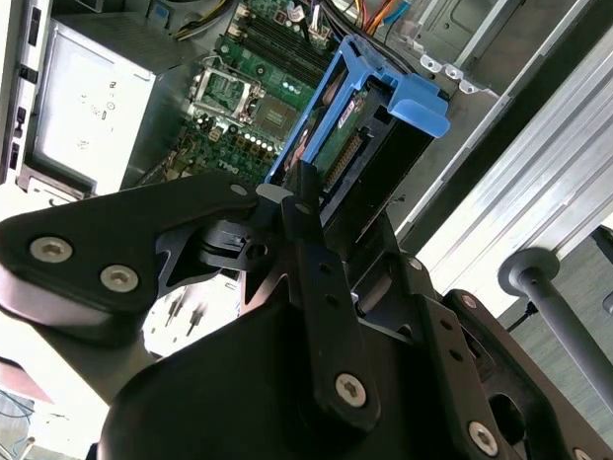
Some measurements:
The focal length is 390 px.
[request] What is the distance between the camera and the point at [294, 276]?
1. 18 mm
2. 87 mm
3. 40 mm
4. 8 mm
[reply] 2
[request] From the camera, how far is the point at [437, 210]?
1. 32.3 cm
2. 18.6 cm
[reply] 1
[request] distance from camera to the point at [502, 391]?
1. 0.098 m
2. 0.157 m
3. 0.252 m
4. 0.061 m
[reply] 1
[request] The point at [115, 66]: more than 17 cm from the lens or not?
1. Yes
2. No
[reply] 1
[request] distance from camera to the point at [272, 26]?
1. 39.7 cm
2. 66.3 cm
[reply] 1
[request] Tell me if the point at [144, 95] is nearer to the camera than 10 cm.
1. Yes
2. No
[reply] 2
